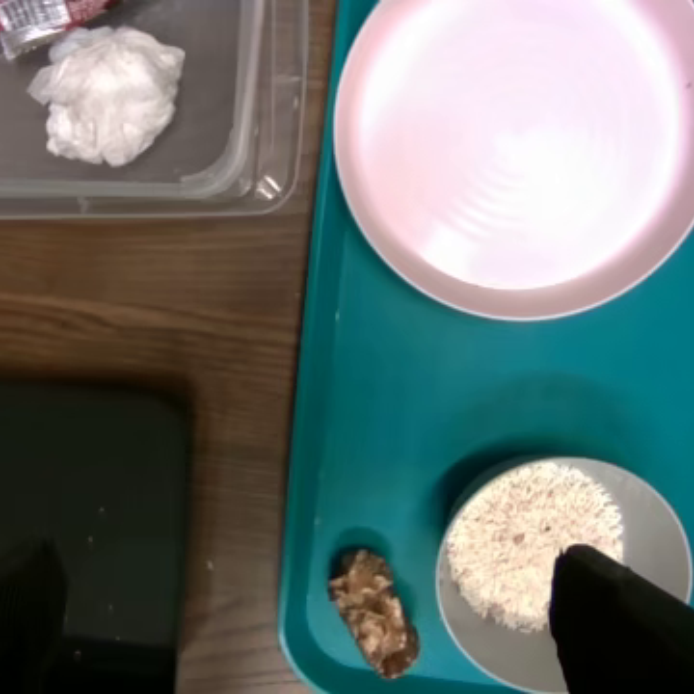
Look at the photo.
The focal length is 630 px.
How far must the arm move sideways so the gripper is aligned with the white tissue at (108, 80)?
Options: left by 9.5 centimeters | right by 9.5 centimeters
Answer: left by 9.5 centimeters
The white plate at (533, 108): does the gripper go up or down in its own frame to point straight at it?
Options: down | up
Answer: up
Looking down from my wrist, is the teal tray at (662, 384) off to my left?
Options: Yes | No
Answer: No
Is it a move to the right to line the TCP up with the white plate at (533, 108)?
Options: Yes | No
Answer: Yes
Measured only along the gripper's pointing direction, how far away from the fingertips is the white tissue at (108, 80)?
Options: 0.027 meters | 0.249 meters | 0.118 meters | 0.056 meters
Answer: 0.249 meters
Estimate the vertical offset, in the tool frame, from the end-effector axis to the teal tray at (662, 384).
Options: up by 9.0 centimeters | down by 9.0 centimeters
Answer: down by 9.0 centimeters
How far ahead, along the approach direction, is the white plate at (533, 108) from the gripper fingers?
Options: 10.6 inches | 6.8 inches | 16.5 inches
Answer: 10.6 inches
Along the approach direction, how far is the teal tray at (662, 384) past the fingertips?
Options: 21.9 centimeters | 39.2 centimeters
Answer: 21.9 centimeters
